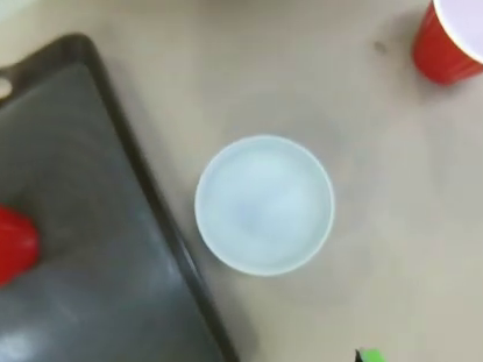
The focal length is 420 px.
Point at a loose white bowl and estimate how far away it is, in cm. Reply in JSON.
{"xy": [264, 204], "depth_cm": 38.4}
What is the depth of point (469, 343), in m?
0.368
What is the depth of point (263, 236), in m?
0.384
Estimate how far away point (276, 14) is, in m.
0.391
